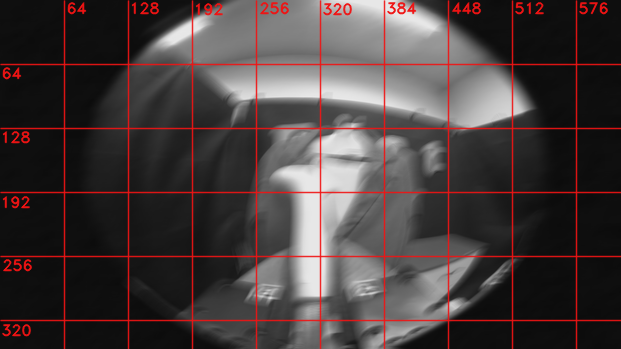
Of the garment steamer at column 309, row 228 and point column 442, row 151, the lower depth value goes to the garment steamer at column 309, row 228.
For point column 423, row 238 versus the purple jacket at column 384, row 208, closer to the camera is the purple jacket at column 384, row 208.
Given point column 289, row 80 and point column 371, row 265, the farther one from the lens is point column 289, row 80.
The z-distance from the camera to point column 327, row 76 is 55.6 in.
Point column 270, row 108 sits 45.0 in from the camera.
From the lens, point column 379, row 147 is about 15.6 in away.
